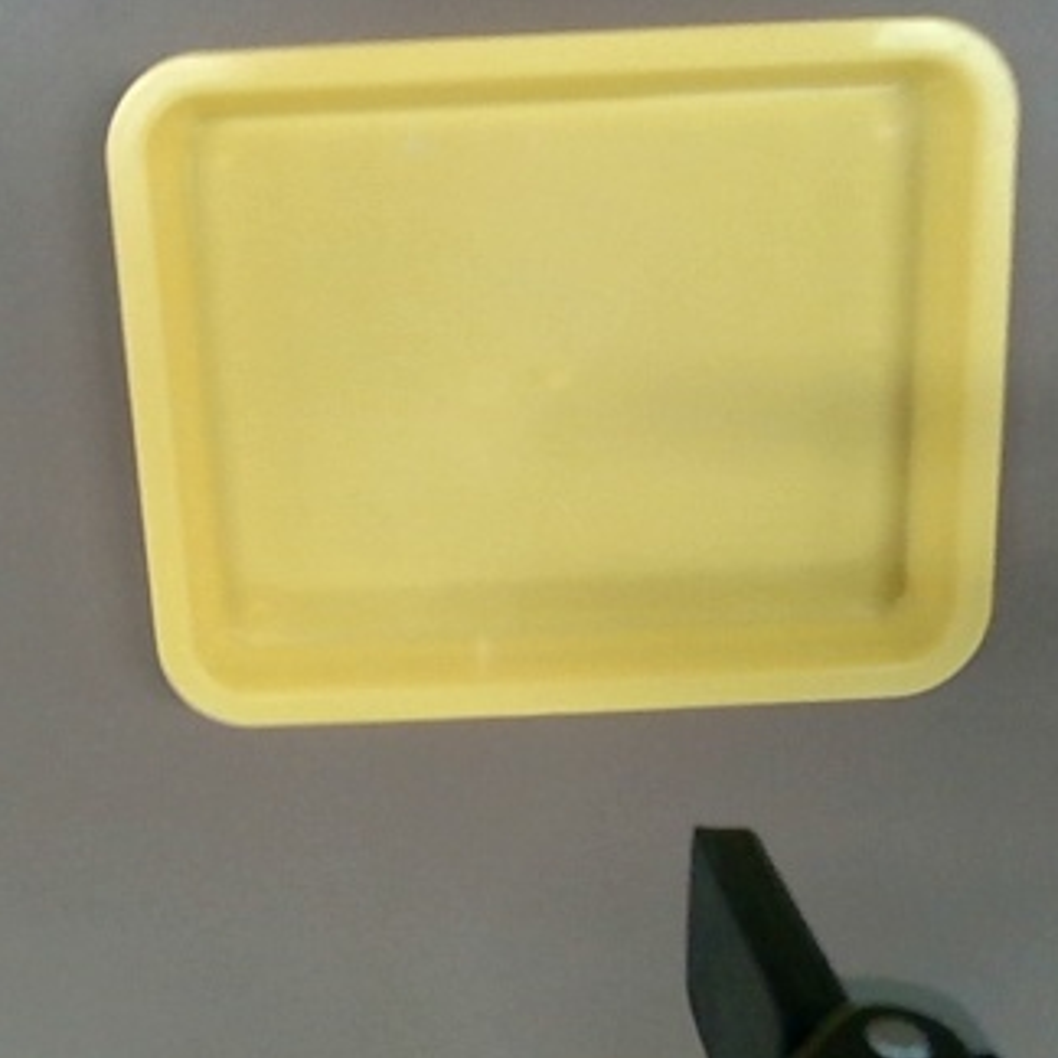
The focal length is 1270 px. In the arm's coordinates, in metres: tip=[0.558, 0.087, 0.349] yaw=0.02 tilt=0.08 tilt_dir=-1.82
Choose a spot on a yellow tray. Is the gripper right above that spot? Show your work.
Yellow tray: at (563, 364)
Going straight down, the gripper lands at: (399, 374)
Offset right in the picture ≈ 0.066 m
Offset up in the picture ≈ 0.004 m
Picture right, in the arm's axes = (cos(yaw), sin(yaw)) = (cos(0.02), sin(0.02)) = (1.000, 0.020)
Picture up, in the arm's axes = (-sin(yaw), cos(yaw)) = (-0.020, 1.000)
Move = offset right × picture right + offset up × picture up = 0.066 × (1.000, 0.020) + 0.004 × (-0.020, 1.000) = (0.066, 0.005) m
Goal = tip + move = (0.558, 0.087) + (0.066, 0.005) = (0.624, 0.092) m
Length of the move = √(0.066² + 0.005²) = 0.066 m
Lined up (within 0.02 m)? 0.066 ≥ 0.02, so no
